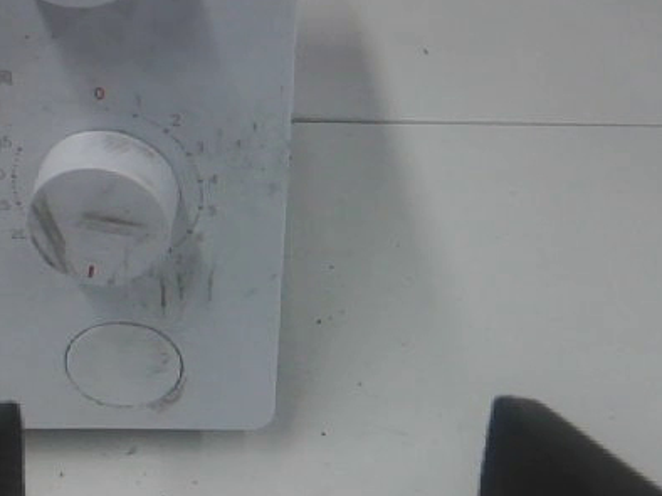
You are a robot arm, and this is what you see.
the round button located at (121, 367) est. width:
0.036 meters
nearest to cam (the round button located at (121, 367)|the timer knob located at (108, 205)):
the timer knob
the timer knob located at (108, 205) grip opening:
0.035 meters
